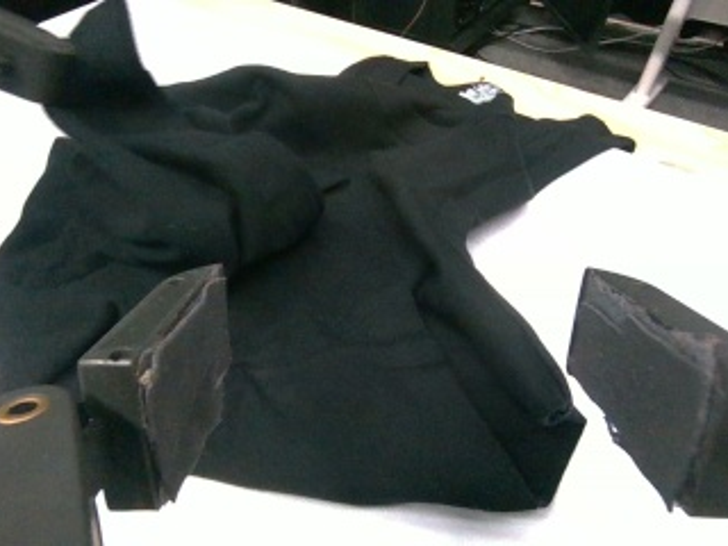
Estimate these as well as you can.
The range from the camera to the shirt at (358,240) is 25.8 cm.
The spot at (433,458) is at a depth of 17.9 cm.
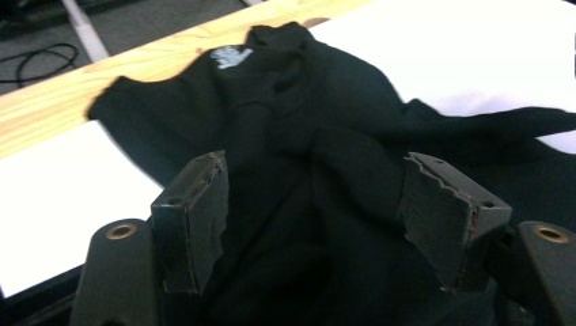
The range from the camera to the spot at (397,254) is 16.4 cm.
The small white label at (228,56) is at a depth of 24.9 cm.
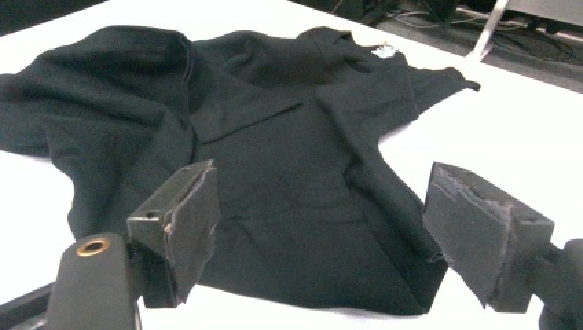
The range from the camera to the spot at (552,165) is 23.4 cm.
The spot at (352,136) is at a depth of 20.7 cm.
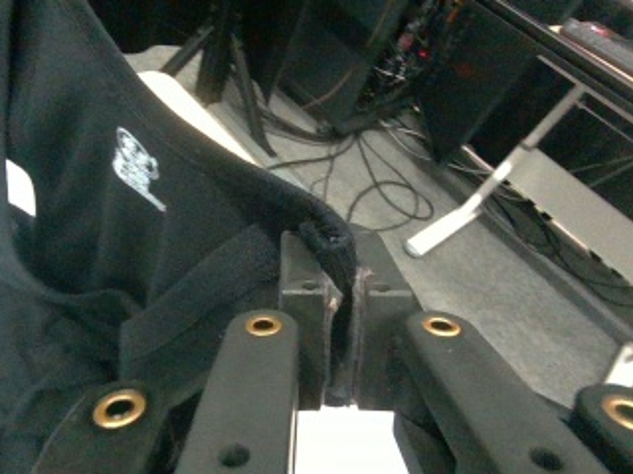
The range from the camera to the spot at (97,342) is 26.0 cm.
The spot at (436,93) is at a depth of 190.0 cm.
